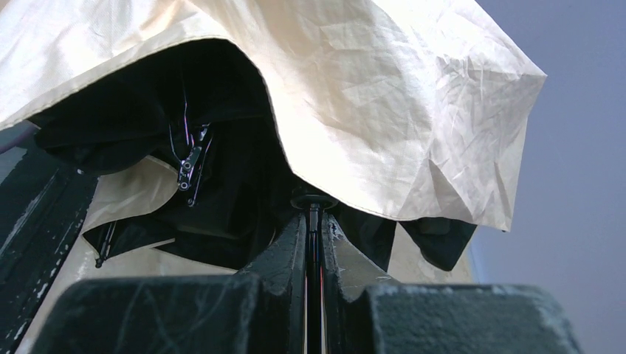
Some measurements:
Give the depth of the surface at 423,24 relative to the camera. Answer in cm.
14.2
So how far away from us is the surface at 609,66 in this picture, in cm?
52.7
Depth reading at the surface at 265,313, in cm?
3.6
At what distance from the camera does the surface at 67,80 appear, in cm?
10.5
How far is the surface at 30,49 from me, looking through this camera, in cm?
11.3
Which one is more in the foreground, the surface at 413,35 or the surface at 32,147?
surface at 413,35
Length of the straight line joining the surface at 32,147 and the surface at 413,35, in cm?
57.7
